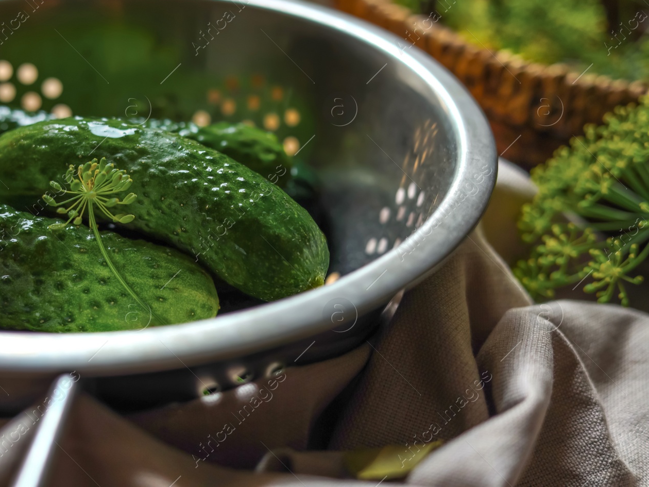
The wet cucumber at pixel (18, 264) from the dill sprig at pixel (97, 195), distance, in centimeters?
Going straight from the wet cucumber at pixel (18, 264) to the dill sprig at pixel (97, 195) covers 3.0 cm.

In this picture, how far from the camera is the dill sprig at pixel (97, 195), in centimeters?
Seen from the camera, the dill sprig at pixel (97, 195) lies at a depth of 26.3 cm.

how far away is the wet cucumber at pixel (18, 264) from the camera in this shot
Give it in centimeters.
The distance between the lens and the wet cucumber at pixel (18, 264) is 24.9 cm.

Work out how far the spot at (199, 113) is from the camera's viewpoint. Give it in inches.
The spot at (199, 113) sits 13.6 in from the camera.

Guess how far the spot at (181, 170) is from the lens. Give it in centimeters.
The spot at (181, 170) lies at roughly 26.4 cm from the camera.

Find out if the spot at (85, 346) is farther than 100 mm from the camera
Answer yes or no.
yes

